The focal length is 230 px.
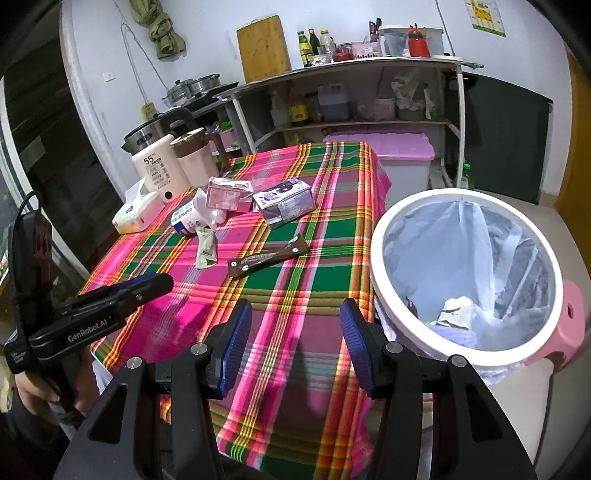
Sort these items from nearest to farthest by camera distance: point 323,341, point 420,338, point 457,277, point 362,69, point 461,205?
point 420,338 < point 323,341 < point 461,205 < point 457,277 < point 362,69

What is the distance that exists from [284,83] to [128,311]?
129.2 cm

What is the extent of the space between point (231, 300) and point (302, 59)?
1324 mm

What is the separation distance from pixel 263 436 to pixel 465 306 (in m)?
0.295

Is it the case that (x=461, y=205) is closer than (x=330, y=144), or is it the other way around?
(x=461, y=205)

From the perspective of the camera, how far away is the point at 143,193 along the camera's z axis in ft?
1.462

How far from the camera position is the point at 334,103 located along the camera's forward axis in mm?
1002

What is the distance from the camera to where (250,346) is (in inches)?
7.26

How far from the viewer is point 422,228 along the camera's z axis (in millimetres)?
273

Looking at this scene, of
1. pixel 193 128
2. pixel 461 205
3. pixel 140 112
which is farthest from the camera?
pixel 140 112

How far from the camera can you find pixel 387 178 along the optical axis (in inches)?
18.93

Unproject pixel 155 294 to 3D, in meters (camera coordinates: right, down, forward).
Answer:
(-0.117, 0.039, 0.165)

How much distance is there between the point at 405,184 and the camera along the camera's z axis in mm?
856

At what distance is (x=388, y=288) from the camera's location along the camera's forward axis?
0.180 m

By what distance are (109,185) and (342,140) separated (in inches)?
61.44

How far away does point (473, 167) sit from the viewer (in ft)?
2.934

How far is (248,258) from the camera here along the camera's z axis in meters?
0.252

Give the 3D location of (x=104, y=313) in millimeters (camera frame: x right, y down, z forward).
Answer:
(-120, 41, 103)

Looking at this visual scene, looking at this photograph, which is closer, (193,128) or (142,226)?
(142,226)

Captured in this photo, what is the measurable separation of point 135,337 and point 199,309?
104 mm

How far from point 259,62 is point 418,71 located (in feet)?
2.903

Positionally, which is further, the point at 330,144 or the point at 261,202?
the point at 330,144

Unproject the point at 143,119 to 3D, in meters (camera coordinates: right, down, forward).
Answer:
(-0.973, -0.843, 1.061)
